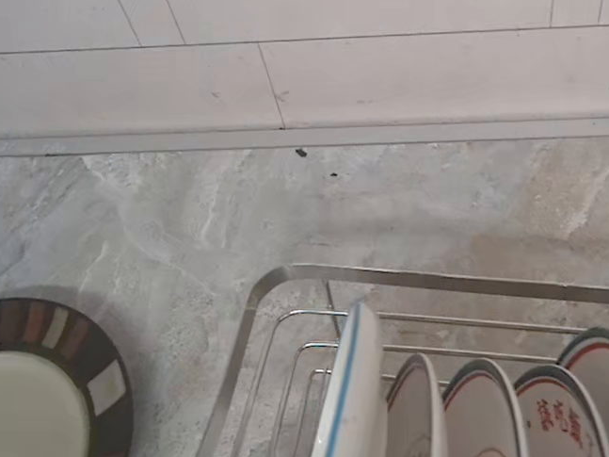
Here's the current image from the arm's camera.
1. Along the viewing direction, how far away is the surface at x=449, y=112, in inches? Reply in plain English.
Looking through the camera, the surface at x=449, y=112 is about 21.2 in away.
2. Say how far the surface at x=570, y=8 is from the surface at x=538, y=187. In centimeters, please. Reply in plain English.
distance from the surface at x=570, y=8 to the surface at x=538, y=187 is roughly 12.9 cm
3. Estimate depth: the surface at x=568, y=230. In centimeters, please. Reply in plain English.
Along the camera's viewing axis, the surface at x=568, y=230 is 44.6 cm out.
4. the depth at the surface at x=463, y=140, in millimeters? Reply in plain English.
From the lens, the surface at x=463, y=140 is about 515 mm away.
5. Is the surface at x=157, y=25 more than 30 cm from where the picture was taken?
yes
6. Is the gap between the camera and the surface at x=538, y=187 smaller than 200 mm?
no
